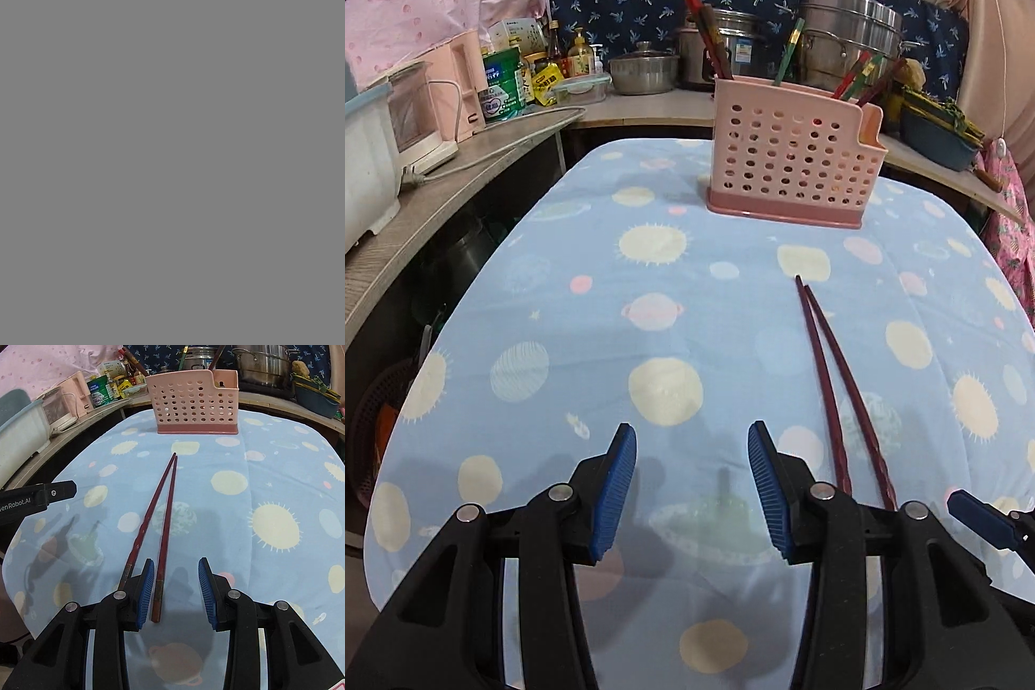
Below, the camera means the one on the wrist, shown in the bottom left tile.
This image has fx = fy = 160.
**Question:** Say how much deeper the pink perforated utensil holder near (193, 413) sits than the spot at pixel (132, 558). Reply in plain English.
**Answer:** Along the optical axis, the pink perforated utensil holder near (193, 413) is offset behind the spot at pixel (132, 558) by 129 millimetres.

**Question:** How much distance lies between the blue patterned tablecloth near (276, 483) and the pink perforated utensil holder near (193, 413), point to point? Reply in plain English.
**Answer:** distance from the blue patterned tablecloth near (276, 483) to the pink perforated utensil holder near (193, 413) is roughly 221 millimetres

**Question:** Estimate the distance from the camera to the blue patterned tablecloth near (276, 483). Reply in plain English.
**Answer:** The distance from the camera to the blue patterned tablecloth near (276, 483) is 198 millimetres.

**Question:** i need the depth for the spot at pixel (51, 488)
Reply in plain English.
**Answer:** The camera sees the spot at pixel (51, 488) at a depth of 118 millimetres.

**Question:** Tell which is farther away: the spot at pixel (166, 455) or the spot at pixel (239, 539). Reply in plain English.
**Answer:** Depth comparison of the spot at pixel (166, 455) and the spot at pixel (239, 539): the farther is the spot at pixel (166, 455).

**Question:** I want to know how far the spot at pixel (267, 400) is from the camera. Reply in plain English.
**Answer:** The distance between the lens and the spot at pixel (267, 400) is 433 millimetres.

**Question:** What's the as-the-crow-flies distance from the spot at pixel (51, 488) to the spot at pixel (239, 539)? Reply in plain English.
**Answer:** Going straight from the spot at pixel (51, 488) to the spot at pixel (239, 539) covers 191 millimetres.

